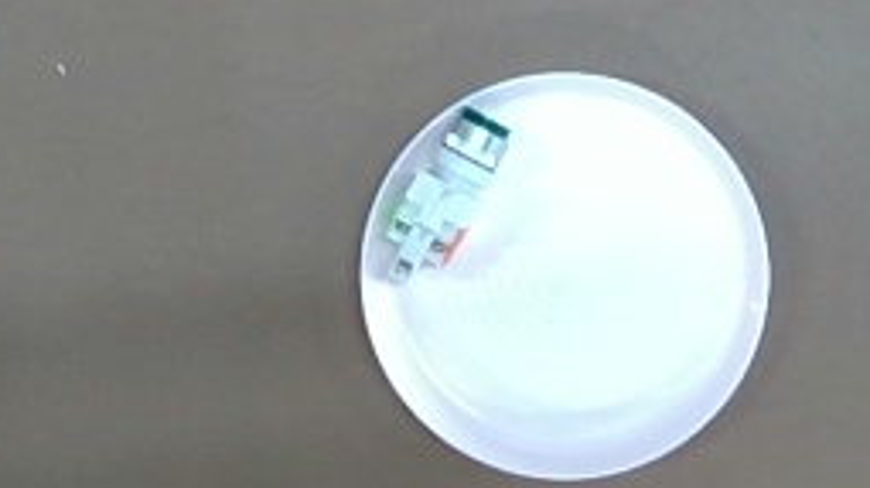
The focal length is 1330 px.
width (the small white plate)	18.4 cm
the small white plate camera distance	61.2 cm
